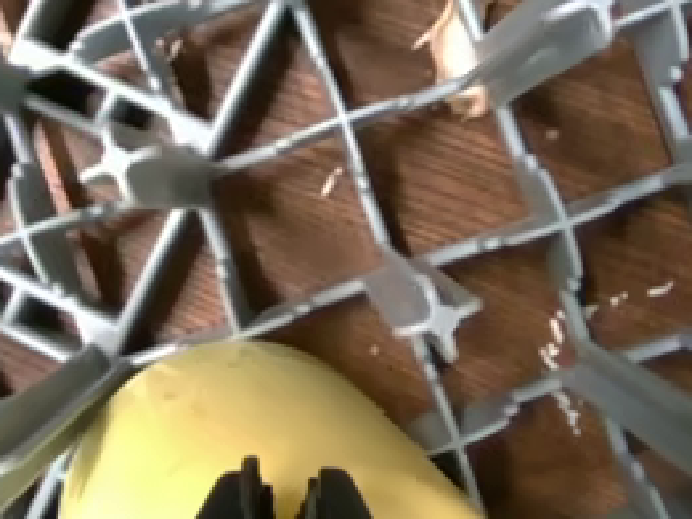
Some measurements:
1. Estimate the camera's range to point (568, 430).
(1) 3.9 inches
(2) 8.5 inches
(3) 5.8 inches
2
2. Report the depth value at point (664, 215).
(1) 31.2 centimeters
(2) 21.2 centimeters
2
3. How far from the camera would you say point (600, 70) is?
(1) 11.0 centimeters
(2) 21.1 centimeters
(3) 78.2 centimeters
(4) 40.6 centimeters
2
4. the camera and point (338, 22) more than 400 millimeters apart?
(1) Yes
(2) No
2
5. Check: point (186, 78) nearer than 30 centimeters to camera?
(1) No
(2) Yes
2
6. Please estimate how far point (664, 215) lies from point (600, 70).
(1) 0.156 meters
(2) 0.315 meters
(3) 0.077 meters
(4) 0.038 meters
4
